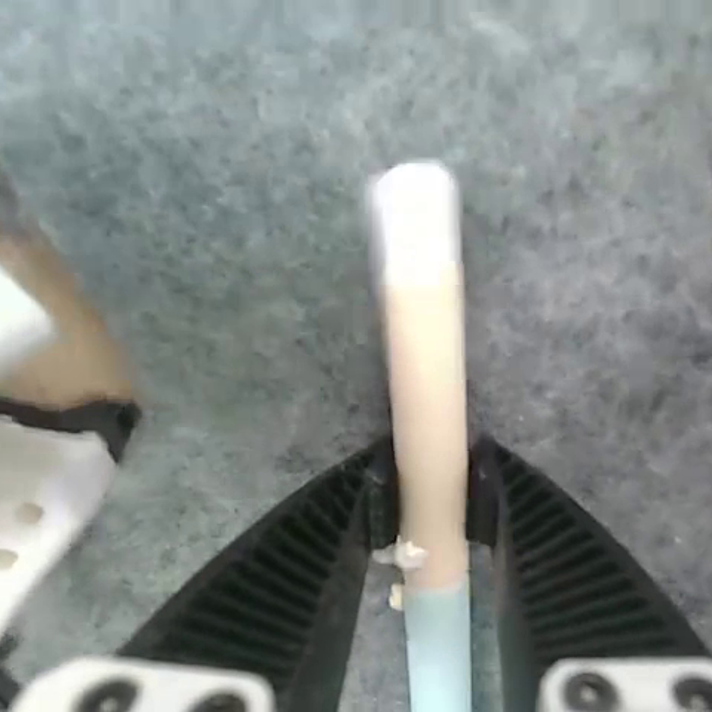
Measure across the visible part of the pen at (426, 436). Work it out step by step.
Physical size ≈ 1.4 cm
Edge pixels: (393, 438), (467, 435)
Size in the image = √((467 - 393)² + (438 - 435)²) = 74 px
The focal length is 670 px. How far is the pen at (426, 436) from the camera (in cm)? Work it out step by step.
Distance from the camera = focal length × physical size / size in the image = 670 × 1.4 / 74 = 12.7 cm
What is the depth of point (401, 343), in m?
0.126
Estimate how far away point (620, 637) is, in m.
0.084
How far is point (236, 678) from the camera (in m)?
0.073
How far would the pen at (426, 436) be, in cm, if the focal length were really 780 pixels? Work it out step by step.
Distance from the camera = focal length × physical size / size in the image = 780 × 1.4 / 74 = 14.8 cm
